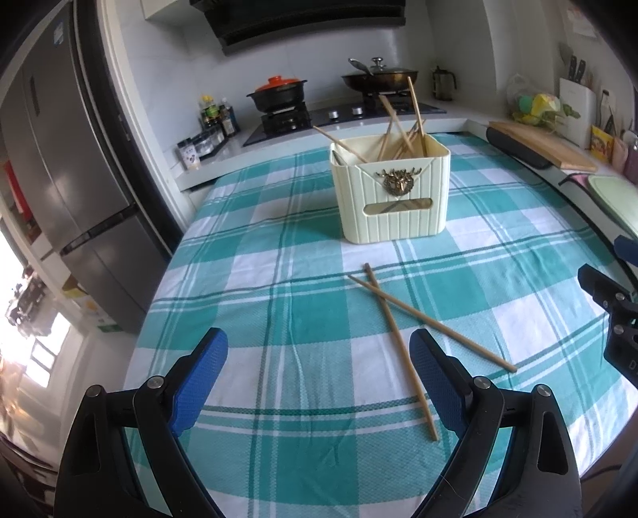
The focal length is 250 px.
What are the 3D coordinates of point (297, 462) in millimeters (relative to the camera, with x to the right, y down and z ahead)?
(-18, 177, 167)

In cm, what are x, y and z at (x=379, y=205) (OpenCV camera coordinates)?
(8.2, -7.8, 31.1)

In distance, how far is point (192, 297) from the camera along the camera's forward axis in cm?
35.3

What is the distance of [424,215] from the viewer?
31.4 cm

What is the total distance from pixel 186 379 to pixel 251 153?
0.747 metres

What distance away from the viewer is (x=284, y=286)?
1.078ft

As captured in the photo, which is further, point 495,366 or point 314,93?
point 314,93

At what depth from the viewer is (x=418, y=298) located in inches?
10.56

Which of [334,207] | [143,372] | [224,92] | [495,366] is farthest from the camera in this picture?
[224,92]

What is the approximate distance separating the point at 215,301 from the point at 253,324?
83mm

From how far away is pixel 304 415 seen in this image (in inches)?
7.91

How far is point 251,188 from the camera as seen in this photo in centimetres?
60.8

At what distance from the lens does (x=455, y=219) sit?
0.351m

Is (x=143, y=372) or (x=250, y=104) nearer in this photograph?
(x=143, y=372)

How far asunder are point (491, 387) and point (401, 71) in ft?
3.290

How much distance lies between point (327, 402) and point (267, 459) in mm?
82

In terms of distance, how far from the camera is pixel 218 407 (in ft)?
0.716
